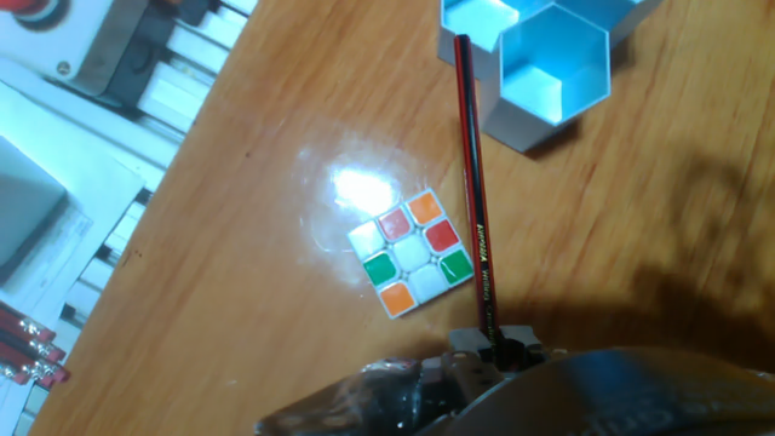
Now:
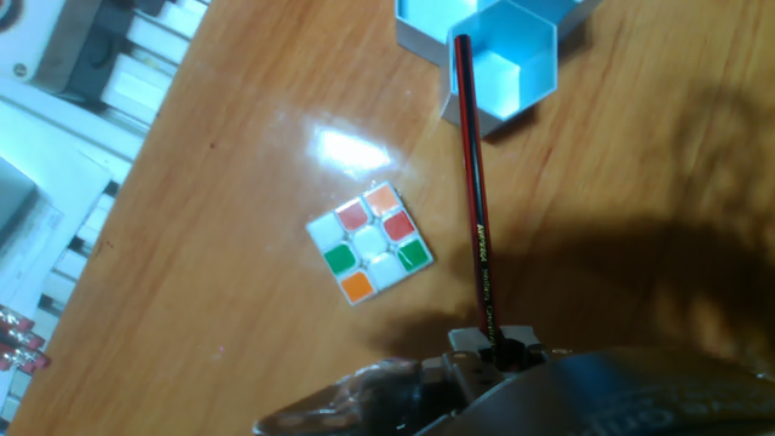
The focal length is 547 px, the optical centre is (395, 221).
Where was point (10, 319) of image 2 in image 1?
[31, 329]
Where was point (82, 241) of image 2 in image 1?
[110, 250]
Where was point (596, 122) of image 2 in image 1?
[640, 139]
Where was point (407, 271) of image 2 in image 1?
[450, 284]
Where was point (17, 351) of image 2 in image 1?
[36, 364]
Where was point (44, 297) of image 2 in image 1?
[67, 307]
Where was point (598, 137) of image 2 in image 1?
[643, 153]
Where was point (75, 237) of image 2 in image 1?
[103, 246]
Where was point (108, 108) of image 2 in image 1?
[144, 116]
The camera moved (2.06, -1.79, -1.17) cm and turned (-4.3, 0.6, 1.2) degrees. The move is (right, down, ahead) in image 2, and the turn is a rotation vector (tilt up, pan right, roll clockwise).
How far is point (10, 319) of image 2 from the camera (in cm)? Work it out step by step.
Match in image 1: (31, 329)
Lens distortion: small
With the camera's turn undone = (31, 329) rotated by (4.3, -0.6, -1.2) degrees = (29, 295)
Shift in y = 295 − 319 = -24 px
Pixels from centre = 295 − 221 = 74 px
Depth = (focal length × move down − pixels from centre × move ahead) ÷ shift = (547 × (-1.79) − 74 × (-1.17)) ÷ (-24) = (-979.13 − (-86.58)) ÷ (-24) = -892.55 ÷ (-24) = 37.2 cm
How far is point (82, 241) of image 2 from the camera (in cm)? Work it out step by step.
Match in image 1: (110, 250)
Lens distortion: small
With the camera's turn undone = (110, 250) rotated by (4.3, -0.6, -1.2) degrees = (103, 215)
Shift in y = 215 − 241 = -26 px
Pixels from centre = 215 − 221 = -6 px
Depth = (focal length × move down − pixels from centre × move ahead) ÷ shift = (547 × (-1.79) − (-6) × (-1.17)) ÷ (-26) = (-979.13 − 7.02) ÷ (-26) = -986.15 ÷ (-26) = 37.9 cm
